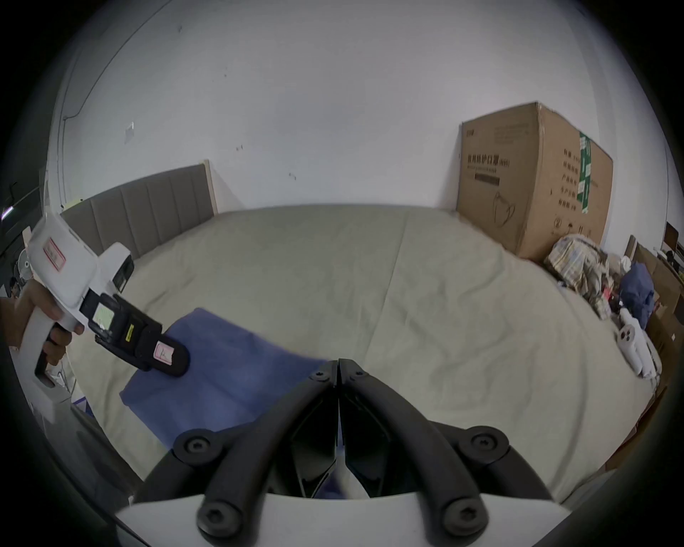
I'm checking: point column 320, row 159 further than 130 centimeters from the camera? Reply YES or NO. NO
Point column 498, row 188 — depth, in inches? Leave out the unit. 21.8
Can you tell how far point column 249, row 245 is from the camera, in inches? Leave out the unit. 22.4
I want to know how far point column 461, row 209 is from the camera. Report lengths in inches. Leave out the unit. 35.9
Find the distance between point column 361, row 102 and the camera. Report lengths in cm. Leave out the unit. 76.2
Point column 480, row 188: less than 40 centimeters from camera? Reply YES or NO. NO
